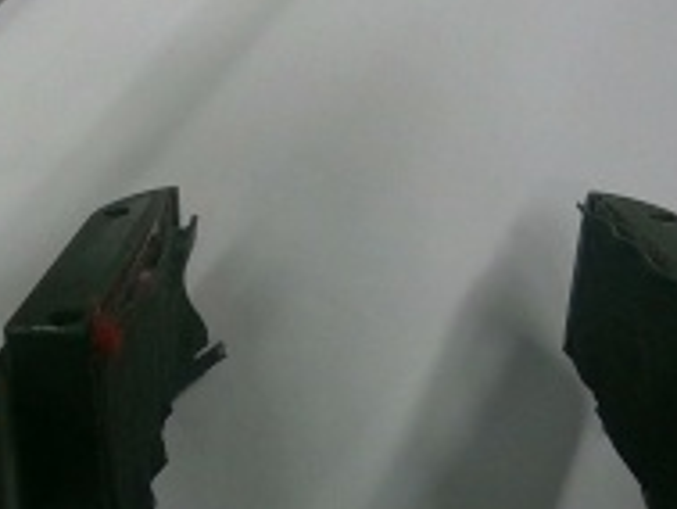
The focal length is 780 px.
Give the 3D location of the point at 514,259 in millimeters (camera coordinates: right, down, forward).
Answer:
(27, 1, 120)

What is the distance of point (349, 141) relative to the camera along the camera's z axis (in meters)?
0.125

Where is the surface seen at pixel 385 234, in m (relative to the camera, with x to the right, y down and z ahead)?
(0.007, -0.003, 0.120)

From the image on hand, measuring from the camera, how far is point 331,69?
0.428 ft

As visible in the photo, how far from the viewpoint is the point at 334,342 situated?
112 millimetres

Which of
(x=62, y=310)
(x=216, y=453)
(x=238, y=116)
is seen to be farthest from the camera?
(x=238, y=116)

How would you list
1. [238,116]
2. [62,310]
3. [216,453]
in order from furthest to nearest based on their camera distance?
[238,116], [216,453], [62,310]

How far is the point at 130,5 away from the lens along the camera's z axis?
5.17 inches

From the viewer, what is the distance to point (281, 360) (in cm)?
11.1

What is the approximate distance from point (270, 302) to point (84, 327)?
0.049 meters

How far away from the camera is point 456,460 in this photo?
10.8 cm

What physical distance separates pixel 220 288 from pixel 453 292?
0.113 ft

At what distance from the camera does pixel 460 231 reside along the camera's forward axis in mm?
121

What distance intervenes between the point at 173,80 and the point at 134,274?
5.8 cm

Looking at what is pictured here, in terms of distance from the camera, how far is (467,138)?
0.128m

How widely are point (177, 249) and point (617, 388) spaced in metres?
0.052

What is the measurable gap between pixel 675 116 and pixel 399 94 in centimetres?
4.7

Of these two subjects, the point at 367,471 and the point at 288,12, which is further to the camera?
the point at 288,12

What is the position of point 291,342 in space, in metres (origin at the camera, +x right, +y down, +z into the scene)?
(-0.007, 0.012, 0.112)

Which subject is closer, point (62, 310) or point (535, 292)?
point (62, 310)

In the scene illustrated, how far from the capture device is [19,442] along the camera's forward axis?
63mm

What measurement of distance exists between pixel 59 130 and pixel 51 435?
6.7 cm

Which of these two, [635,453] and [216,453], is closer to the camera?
[635,453]
